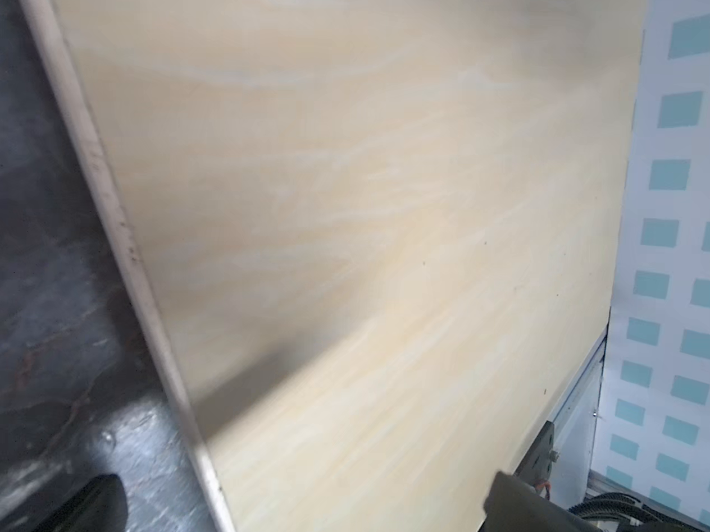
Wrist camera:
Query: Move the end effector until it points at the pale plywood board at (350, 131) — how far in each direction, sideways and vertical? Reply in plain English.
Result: You'd go 15 mm to the right and 75 mm up.
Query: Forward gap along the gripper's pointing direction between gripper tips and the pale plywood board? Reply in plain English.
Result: The pale plywood board: 63 mm.
